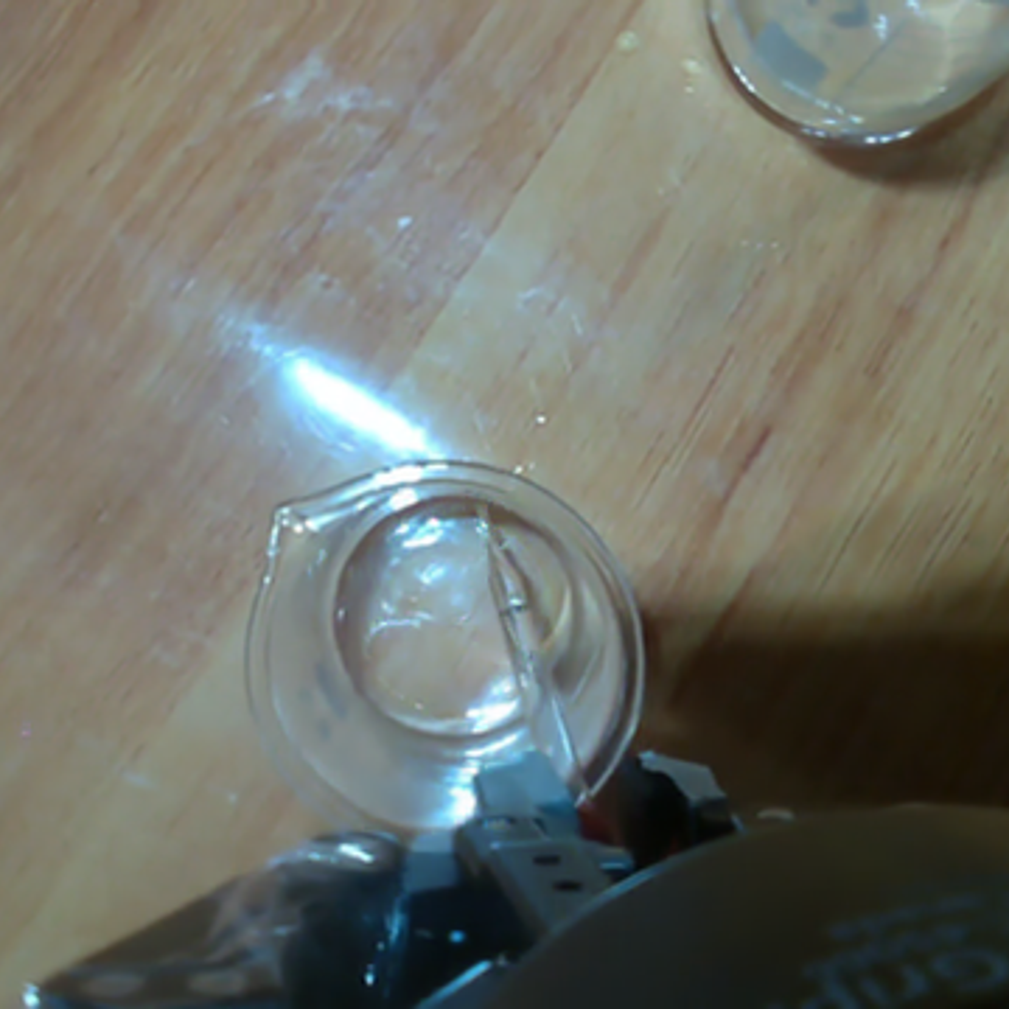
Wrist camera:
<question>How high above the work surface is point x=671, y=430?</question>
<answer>approximately 0.000 meters</answer>
